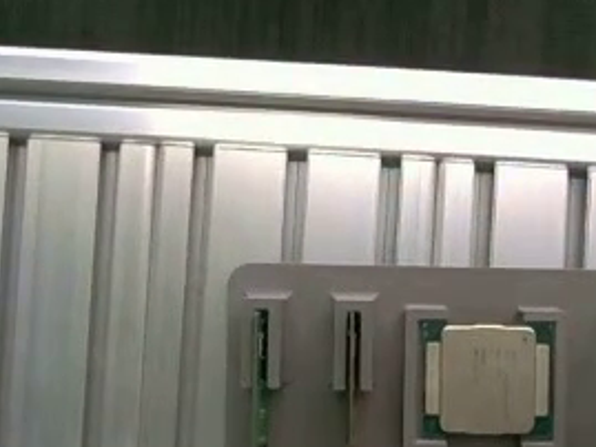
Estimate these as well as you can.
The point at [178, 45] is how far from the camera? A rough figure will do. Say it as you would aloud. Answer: one hundred twenty-five centimetres
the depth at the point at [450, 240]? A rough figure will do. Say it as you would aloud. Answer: thirty-seven centimetres
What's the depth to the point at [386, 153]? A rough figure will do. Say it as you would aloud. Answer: thirty-seven centimetres
